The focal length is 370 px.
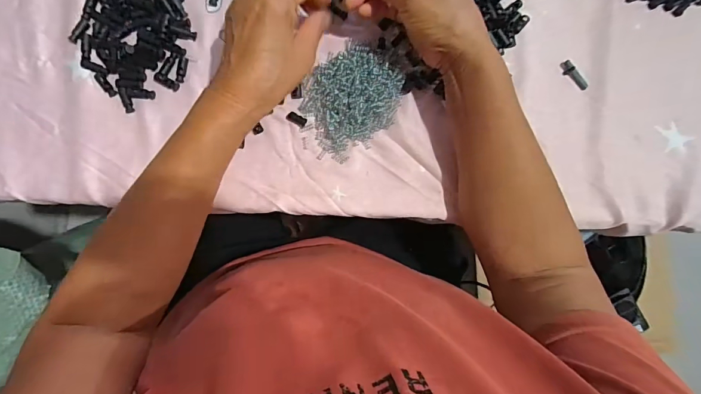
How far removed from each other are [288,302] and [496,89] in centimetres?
25.3

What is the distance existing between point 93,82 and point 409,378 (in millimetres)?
397

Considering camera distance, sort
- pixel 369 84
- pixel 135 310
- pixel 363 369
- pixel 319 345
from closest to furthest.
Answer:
pixel 363 369 → pixel 319 345 → pixel 135 310 → pixel 369 84

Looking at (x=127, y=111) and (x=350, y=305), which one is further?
(x=127, y=111)

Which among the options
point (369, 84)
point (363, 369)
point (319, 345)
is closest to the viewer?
point (363, 369)

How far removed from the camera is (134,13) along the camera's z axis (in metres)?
0.368

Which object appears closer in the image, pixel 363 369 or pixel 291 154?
pixel 363 369

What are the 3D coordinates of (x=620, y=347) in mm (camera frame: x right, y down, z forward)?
(177, 99, 240)

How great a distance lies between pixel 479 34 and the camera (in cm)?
30.6

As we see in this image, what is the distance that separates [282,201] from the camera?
375 mm

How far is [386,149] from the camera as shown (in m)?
0.376

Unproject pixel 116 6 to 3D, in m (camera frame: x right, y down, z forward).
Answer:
(-0.235, -0.192, 0.367)

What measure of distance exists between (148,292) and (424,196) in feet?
0.862

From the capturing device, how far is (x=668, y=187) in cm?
37.8

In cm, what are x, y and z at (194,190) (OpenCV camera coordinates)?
(-12.6, -0.6, 29.5)

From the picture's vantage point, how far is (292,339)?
0.261 metres

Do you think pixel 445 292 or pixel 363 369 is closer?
pixel 363 369

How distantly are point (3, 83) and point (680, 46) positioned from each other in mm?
700

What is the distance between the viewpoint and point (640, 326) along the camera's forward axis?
1.845ft

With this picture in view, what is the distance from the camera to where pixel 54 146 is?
37.2cm

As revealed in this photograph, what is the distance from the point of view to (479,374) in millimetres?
223

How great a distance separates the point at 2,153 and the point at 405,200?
41.3 cm

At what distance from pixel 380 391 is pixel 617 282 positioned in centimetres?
54.7
